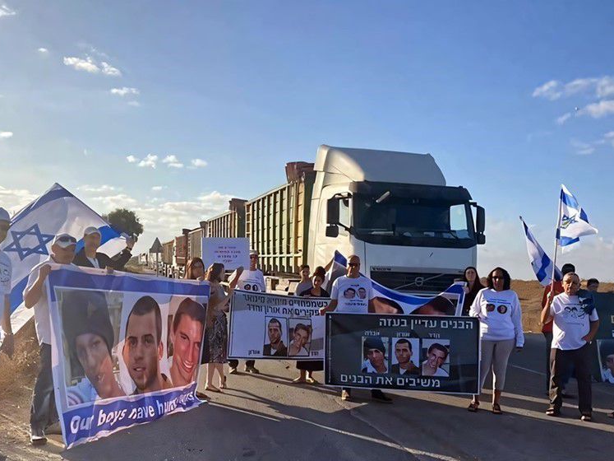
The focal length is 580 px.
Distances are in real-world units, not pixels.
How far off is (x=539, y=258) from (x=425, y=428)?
5167mm

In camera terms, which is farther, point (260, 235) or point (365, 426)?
point (260, 235)

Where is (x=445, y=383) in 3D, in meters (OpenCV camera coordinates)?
(1.80, 1.98, 7.58)

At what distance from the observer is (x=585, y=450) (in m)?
6.07

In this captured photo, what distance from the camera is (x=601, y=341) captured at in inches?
400

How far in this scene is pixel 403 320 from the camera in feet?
25.3

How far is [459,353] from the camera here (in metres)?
7.64

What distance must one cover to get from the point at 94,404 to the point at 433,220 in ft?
24.3

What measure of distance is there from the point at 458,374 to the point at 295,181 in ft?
22.4

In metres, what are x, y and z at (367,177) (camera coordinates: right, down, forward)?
(1.21, -1.05, 11.54)

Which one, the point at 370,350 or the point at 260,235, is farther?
the point at 260,235

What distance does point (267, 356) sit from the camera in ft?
27.5

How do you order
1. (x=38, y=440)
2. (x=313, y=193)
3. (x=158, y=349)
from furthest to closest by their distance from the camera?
(x=313, y=193), (x=158, y=349), (x=38, y=440)

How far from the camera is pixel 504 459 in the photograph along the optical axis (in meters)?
5.64

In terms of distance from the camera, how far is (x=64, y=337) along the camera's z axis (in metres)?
5.23

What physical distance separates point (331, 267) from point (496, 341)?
12.0ft

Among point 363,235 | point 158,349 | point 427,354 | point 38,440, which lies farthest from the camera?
point 363,235

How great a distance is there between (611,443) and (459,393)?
1782 millimetres

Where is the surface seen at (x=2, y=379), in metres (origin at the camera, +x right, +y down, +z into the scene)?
(-4.07, 1.99, 7.63)

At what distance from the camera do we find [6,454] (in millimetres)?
5167

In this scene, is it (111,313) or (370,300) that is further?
(370,300)

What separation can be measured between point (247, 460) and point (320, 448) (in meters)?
0.80

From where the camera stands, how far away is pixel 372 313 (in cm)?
810
